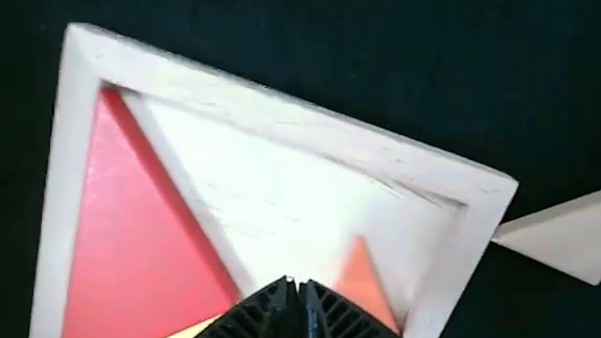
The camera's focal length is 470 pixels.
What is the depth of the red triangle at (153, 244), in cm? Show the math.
Physical size ~ 4.1 cm
Opposite edges: (77, 234), (215, 253)
Apparent size = sqrt((215 - 77)**2 + (253 - 234)**2) = 139 px
Depth = focal length * physical size / apparent size = 470 * 4.1 / 139 = 13.9 cm
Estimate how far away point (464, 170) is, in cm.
12.8
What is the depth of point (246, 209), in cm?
13.8
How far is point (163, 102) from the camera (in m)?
0.127
